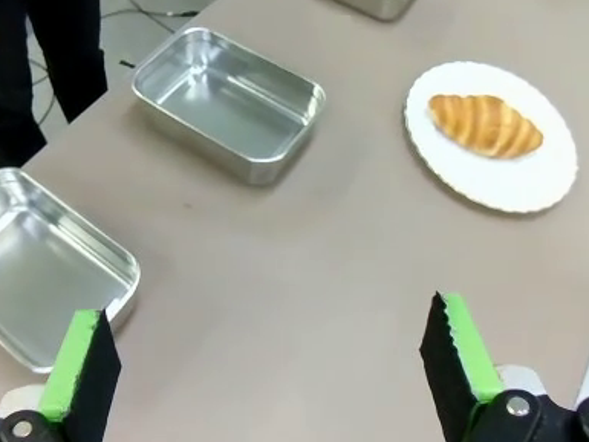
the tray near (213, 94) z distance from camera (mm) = 629
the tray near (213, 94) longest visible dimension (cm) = 19.0
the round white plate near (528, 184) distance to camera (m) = 0.565
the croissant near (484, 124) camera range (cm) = 57.3
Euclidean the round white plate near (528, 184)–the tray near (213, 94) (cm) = 37.6
